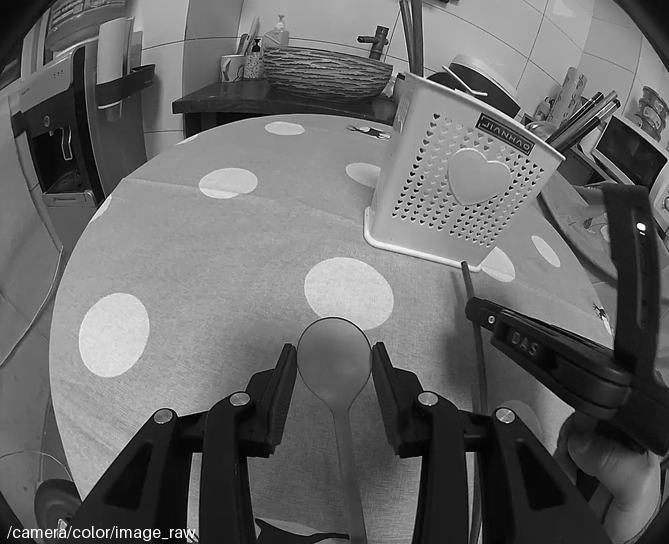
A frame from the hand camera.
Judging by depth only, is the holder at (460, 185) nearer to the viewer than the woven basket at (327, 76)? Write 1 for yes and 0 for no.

1

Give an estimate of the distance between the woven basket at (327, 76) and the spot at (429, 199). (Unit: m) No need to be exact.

around 0.54 m

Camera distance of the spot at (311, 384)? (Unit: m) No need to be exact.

around 0.12 m

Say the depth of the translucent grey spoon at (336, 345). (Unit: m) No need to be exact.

around 0.12 m

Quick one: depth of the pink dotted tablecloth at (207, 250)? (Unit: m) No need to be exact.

around 0.20 m

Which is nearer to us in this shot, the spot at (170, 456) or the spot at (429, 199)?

the spot at (170, 456)

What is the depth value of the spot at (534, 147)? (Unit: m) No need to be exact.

around 0.14 m

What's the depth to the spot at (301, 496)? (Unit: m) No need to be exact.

around 0.10 m

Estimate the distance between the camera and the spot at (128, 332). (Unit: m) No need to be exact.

around 0.14 m

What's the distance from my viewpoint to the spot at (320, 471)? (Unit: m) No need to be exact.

around 0.12 m

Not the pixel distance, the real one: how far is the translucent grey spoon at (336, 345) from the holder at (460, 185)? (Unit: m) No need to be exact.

around 0.16 m

